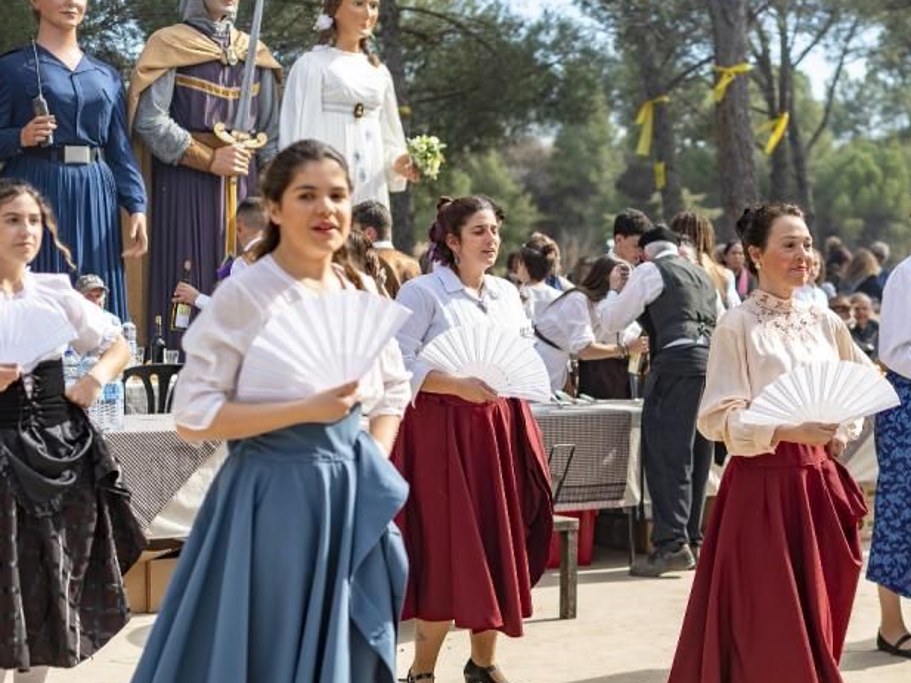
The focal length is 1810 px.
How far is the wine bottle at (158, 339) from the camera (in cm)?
859.4
